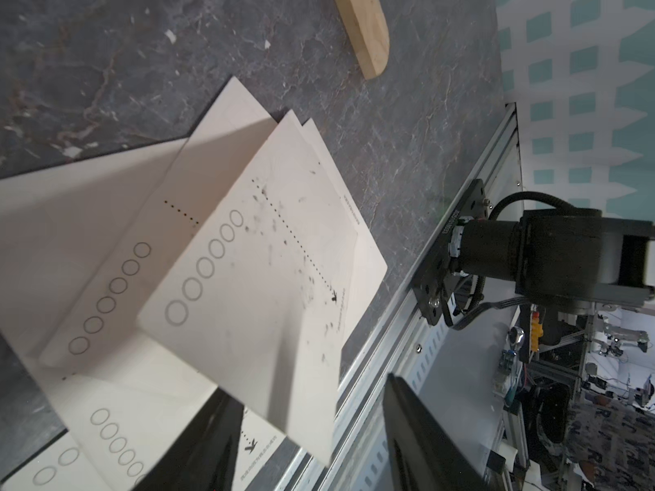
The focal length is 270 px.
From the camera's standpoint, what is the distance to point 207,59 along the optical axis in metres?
0.13

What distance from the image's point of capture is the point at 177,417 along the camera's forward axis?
0.437ft

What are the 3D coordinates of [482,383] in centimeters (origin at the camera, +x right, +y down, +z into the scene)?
(26.1, 21.9, 49.1)

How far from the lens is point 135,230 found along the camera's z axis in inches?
4.48

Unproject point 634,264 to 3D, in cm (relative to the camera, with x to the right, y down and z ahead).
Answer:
(24.8, 1.4, 23.9)

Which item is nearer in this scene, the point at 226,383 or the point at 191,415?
the point at 226,383

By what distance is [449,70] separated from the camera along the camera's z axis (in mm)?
313

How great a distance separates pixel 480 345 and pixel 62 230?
52.8 centimetres

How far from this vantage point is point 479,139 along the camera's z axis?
0.39 meters

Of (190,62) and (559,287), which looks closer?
(190,62)

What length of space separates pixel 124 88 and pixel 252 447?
0.624 feet

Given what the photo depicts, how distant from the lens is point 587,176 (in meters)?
0.50

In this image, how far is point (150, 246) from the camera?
4.65 inches

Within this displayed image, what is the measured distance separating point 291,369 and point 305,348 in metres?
0.02

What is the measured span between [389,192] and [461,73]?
0.665ft

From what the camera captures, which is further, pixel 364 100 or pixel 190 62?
pixel 364 100

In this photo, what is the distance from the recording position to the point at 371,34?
0.646 feet
